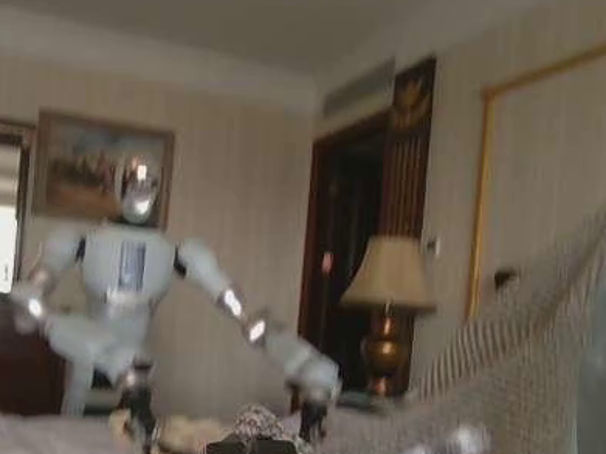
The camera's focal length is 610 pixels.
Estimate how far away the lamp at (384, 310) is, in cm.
279.1
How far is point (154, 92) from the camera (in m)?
3.737
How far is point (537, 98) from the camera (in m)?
2.408
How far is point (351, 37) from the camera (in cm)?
344.5
